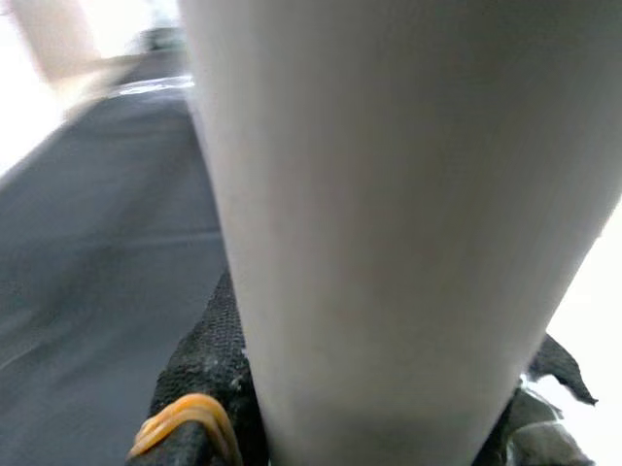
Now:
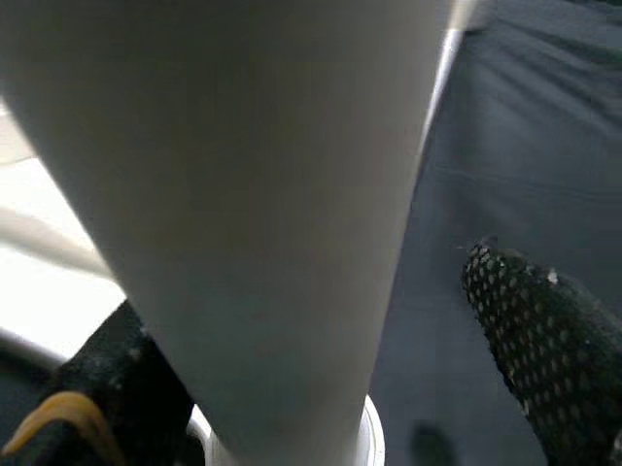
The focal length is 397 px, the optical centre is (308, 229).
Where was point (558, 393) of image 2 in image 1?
out of view
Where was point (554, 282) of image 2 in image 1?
out of view
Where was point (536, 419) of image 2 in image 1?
out of view
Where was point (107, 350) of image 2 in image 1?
on the gripper
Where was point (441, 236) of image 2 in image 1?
out of view
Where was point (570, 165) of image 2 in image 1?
out of view
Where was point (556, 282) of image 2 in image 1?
out of view
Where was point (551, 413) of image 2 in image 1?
out of view
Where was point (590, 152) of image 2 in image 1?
out of view
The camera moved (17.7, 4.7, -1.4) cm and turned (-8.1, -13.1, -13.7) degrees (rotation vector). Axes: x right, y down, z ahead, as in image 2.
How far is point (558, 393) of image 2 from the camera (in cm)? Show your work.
In image 1: out of view, so can't triangulate
Estimated depth ≈ 6.5 cm
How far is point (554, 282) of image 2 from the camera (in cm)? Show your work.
In image 1: out of view, so can't triangulate
Estimated depth ≈ 7.5 cm
